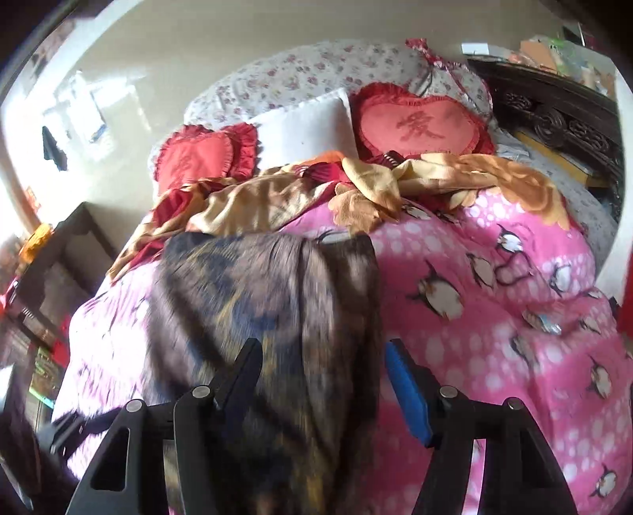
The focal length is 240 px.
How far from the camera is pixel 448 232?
252 millimetres

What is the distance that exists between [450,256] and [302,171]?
266mm

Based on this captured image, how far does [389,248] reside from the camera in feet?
0.756

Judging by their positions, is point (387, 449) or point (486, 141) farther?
point (486, 141)

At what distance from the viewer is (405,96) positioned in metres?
0.566

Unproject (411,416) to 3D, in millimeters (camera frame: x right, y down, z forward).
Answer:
(35, 50, 76)

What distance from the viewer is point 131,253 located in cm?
33.7

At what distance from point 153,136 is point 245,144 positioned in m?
0.813

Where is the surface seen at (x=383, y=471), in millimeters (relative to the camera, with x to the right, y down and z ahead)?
(47, 140, 134)

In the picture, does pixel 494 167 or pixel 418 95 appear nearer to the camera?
pixel 494 167

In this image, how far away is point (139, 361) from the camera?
0.245 metres

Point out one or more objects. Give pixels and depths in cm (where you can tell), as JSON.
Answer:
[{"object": "dark carved headboard", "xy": [554, 115]}, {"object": "white pillow", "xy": [304, 126], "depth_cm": 56.3}, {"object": "garment", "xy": [269, 309]}]

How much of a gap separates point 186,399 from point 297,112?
0.726 metres

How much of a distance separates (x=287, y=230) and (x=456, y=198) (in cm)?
27.3

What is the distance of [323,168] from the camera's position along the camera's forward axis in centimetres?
35.1

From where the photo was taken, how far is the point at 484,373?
157 millimetres

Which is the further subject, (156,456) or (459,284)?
(459,284)

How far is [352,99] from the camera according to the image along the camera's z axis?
574 millimetres
